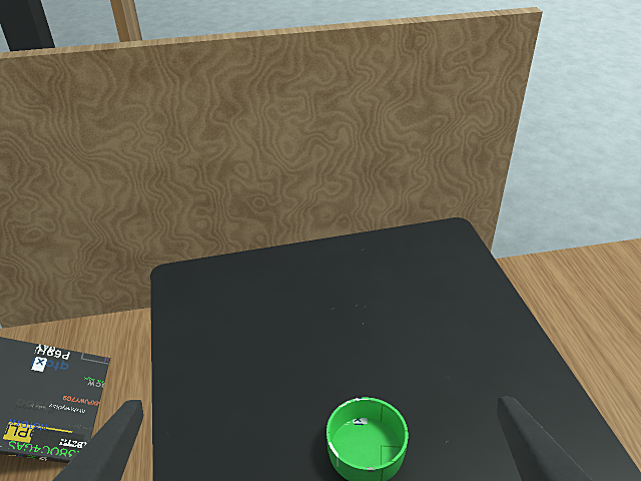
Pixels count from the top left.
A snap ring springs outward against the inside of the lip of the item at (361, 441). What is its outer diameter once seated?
Roughly 5 cm

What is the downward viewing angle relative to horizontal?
Roughly 40 degrees

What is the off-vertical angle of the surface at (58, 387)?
Roughly 66 degrees

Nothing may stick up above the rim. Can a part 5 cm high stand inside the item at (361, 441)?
No

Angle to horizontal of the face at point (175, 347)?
Roughly 0 degrees

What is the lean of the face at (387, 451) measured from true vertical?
Roughly 90 degrees

